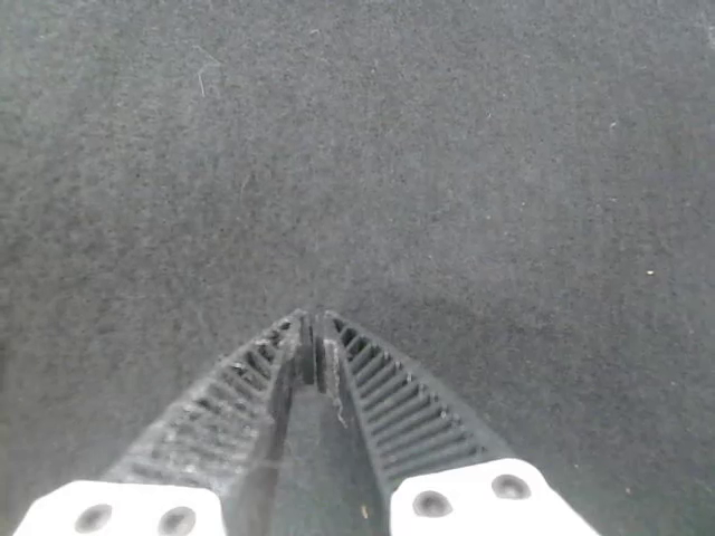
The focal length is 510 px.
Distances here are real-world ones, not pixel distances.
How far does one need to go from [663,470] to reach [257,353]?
0.117m

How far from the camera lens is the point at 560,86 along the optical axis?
0.159 metres

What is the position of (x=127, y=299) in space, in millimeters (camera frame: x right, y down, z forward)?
(-63, 11, 144)

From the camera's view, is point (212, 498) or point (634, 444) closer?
point (212, 498)

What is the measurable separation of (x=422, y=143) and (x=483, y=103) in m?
0.023

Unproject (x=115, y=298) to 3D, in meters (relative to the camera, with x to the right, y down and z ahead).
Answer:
(-0.067, 0.011, 0.144)

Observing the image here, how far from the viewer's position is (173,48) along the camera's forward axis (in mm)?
158

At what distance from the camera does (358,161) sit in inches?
6.03

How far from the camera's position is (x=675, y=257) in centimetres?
15.1

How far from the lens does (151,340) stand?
0.468ft

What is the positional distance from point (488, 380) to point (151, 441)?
0.092 metres

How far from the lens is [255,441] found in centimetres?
8.5

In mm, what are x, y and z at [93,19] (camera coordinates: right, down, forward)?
(-80, -75, 158)

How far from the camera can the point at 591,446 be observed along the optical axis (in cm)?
14.0

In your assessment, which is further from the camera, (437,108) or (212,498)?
(437,108)

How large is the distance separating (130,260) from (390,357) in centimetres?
8.4

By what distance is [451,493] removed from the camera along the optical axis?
75 millimetres

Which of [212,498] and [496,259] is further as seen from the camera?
[496,259]

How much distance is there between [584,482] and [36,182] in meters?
0.177

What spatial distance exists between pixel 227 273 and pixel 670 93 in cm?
14.8

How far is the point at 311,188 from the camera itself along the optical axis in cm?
15.1
